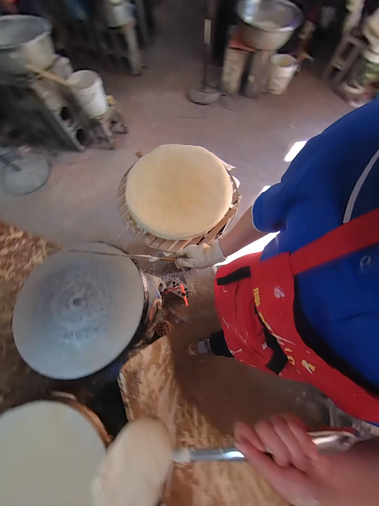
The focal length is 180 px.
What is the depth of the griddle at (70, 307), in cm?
52.5
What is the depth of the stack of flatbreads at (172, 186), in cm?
66.1
